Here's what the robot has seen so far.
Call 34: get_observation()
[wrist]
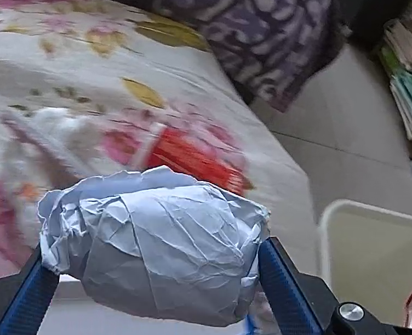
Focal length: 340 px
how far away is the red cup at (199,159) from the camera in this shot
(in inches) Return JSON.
{"answer_in": 10.3}

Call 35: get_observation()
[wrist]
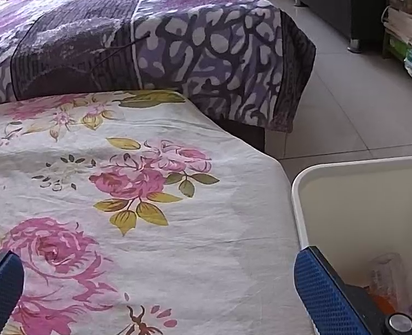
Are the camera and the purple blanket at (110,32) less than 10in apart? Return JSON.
{"answer": false}

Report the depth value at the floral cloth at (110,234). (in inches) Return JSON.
{"answer_in": 12.8}

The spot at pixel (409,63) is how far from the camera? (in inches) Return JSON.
{"answer_in": 35.3}

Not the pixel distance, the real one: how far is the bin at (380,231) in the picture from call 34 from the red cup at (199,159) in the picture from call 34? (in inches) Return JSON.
{"answer_in": 10.8}

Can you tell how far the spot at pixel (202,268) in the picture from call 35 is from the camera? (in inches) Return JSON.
{"answer_in": 11.3}

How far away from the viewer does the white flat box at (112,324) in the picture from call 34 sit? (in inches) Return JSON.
{"answer_in": 7.3}

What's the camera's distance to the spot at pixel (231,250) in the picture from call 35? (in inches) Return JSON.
{"answer_in": 11.8}

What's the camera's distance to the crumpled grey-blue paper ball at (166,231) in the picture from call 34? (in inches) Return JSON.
{"answer_in": 4.1}

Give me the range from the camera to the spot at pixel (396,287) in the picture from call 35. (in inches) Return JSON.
{"answer_in": 16.5}

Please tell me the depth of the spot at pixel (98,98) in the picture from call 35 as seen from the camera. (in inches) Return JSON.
{"answer_in": 21.5}

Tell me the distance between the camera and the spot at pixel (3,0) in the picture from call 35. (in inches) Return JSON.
{"answer_in": 60.7}

